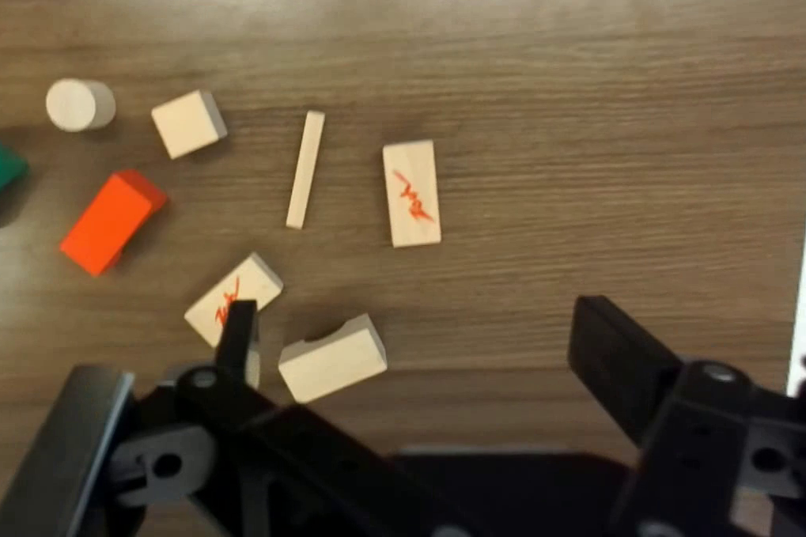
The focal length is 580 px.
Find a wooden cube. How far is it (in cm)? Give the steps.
Location: (189, 123)
Opposite edges: (159, 135), (219, 110)
Span in the image = √((219 - 159)² + (135 - 110)²) = 65 px
Physical span ≈ 3.6 cm
Distance from the camera = focal length · physical span / span in the image = 580 · 3.6 / 65 = 32.1 cm
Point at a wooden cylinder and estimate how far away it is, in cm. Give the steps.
Location: (81, 106)
Opposite edges: (46, 105), (115, 105)
Span in the image = 115 - 46 = 69 px
Physical span ≈ 3.6 cm
Distance from the camera = focal length · physical span / span in the image = 580 · 3.6 / 69 = 30.3 cm
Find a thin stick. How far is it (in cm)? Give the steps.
Location: (306, 171)
Opposite edges: (294, 228), (316, 110)
Span in the image = √((316 - 294)² + (228 - 110)²) = 120 px
Physical span ≈ 7.0 cm
Distance from the camera = focal length · physical span / span in the image = 580 · 7.0 / 120 = 33.8 cm
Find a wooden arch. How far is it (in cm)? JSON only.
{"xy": [333, 360], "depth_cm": 34.7}
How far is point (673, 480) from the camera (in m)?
0.081
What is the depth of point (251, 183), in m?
0.350
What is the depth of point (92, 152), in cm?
34.9
